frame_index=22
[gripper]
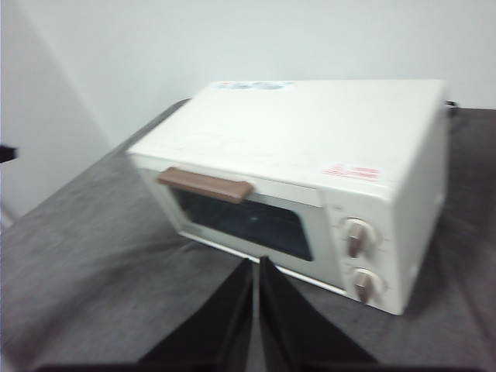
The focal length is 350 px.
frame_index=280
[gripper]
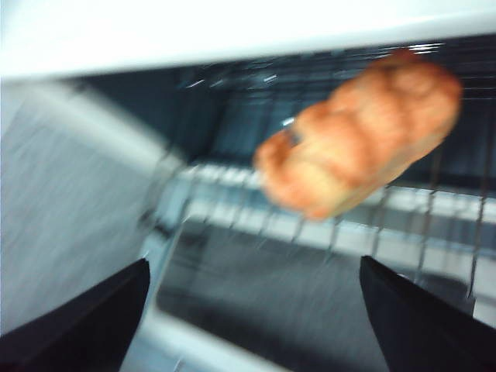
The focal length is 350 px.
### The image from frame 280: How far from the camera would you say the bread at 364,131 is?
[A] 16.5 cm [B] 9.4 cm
A

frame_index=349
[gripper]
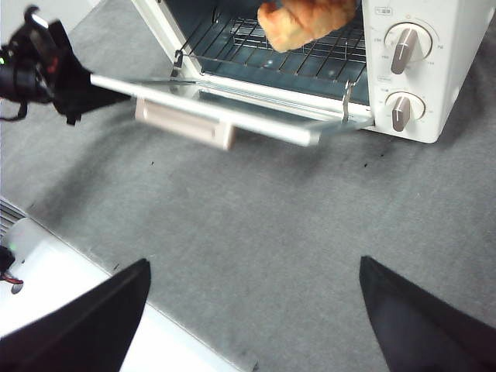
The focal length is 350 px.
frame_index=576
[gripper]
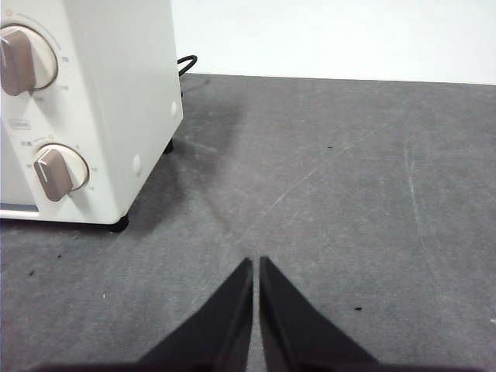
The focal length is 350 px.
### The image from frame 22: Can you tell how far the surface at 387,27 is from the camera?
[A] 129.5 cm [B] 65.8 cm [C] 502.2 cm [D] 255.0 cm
B

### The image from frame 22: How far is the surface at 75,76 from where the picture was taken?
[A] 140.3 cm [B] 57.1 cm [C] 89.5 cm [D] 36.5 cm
A

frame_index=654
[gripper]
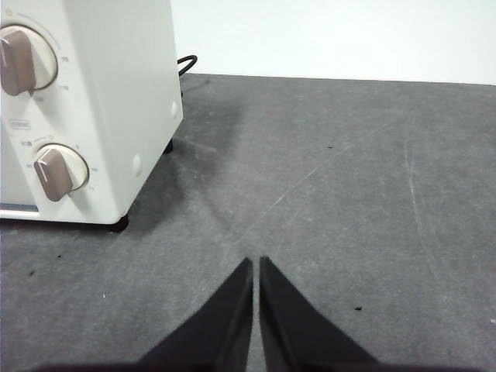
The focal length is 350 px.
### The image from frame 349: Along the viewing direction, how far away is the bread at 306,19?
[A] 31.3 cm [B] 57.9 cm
A

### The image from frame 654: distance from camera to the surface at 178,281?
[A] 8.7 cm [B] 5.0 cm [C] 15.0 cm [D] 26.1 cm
D

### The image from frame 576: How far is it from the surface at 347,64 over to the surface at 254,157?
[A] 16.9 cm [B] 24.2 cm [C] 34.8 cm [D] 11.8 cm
C

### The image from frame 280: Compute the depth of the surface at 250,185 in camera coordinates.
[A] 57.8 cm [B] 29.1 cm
B

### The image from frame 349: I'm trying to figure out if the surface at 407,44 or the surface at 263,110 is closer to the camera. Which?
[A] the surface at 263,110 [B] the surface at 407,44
B

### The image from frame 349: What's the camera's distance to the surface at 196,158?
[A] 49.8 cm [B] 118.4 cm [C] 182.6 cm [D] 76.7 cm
A

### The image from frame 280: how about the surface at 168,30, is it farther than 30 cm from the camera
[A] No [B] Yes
A

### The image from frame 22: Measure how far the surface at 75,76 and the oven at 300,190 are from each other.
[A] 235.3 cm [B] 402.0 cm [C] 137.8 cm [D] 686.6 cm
C

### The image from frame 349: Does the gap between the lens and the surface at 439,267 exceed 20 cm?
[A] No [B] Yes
B

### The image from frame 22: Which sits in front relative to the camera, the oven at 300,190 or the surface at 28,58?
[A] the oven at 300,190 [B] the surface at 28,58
A

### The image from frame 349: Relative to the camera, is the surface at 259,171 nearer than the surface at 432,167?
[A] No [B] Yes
A

